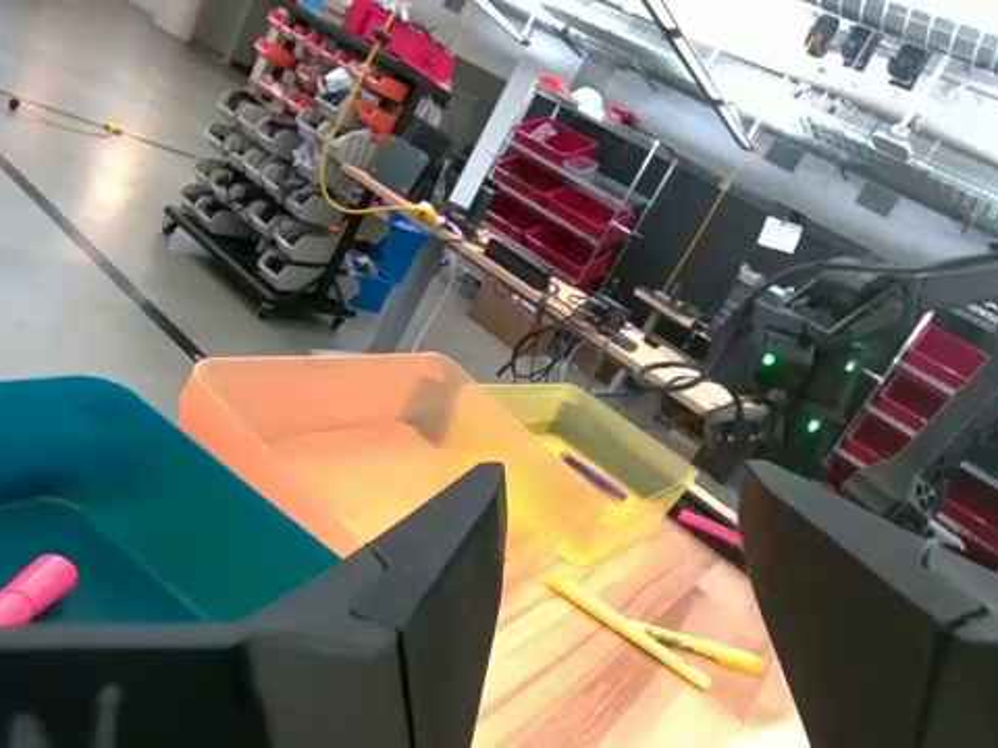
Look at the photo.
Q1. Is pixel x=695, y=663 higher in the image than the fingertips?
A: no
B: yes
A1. A: no

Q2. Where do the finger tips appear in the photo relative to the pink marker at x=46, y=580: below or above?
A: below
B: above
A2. B: above

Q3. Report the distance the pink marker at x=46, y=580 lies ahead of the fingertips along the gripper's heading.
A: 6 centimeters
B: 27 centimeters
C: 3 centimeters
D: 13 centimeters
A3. D: 13 centimeters

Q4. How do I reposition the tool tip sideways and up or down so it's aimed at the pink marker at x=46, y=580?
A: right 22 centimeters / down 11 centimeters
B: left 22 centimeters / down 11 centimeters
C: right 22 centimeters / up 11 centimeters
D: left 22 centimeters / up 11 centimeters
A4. B: left 22 centimeters / down 11 centimeters

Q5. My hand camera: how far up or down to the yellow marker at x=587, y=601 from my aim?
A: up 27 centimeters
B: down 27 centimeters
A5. B: down 27 centimeters

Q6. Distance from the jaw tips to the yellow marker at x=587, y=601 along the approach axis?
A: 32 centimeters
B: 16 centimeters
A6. A: 32 centimeters

